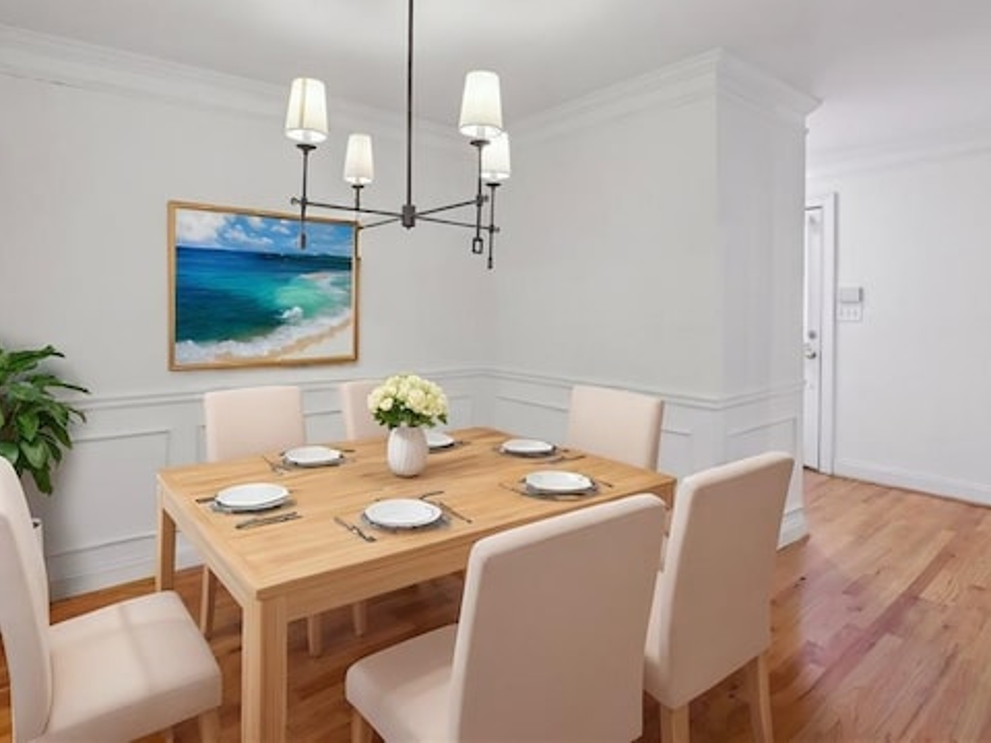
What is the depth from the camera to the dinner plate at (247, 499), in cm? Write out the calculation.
Edge pixels: (213, 500), (290, 494)
Real size across the line of sight: about 22.6 cm
Apparent size = sqrt((290 - 213)^2 + (500 - 494)^2) = 77 px
Focal length: about 620 px
Distance = focal length * real size / apparent size = 620 * 22.6 / 77 = 182.0 cm
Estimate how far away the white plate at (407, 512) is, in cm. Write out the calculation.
Edge pixels: (363, 513), (442, 513)
Real size across the line of sight: about 22.0 cm
Apparent size = 442 - 363 = 79 px
Distance = focal length * real size / apparent size = 620 * 22.0 / 79 = 172.7 cm
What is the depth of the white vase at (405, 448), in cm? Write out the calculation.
Edge pixels: (407, 425), (407, 477)
Real size across the line of sight: about 17.6 cm
Apparent size = 477 - 425 = 52 px
Distance = focal length * real size / apparent size = 620 * 17.6 / 52 = 209.8 cm
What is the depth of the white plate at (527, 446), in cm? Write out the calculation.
Edge pixels: (499, 446), (556, 449)
Real size across the line of sight: about 22.7 cm
Apparent size = sqrt((556 - 499)^2 + (449 - 446)^2) = 57 px
Distance = focal length * real size / apparent size = 620 * 22.7 / 57 = 246.9 cm
